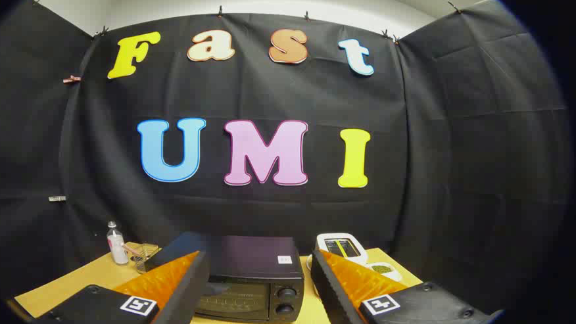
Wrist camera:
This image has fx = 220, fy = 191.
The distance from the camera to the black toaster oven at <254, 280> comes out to 33.9cm.
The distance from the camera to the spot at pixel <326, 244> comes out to 57.1cm.
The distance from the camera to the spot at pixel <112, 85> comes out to 75.4cm.
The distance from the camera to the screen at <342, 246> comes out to 55.2cm.
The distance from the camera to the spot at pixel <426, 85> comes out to 95.7cm.
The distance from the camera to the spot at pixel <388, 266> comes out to 61.0cm.
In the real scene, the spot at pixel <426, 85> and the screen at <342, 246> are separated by 107.0cm, point to point.
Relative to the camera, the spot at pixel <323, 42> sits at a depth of 97.2cm.
